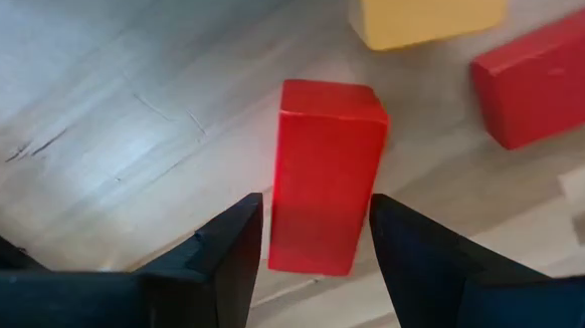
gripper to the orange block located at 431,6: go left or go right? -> right
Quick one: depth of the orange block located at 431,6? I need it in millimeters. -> 68 mm
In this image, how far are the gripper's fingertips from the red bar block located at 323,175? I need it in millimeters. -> 20 mm
